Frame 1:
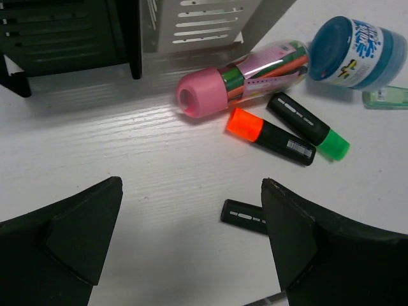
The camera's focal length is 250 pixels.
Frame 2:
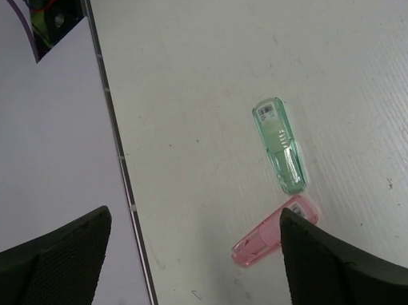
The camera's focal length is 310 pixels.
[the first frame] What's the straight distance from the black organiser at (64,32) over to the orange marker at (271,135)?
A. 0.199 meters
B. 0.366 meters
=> A. 0.199 meters
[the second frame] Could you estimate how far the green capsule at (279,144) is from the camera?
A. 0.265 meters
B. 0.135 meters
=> A. 0.265 meters
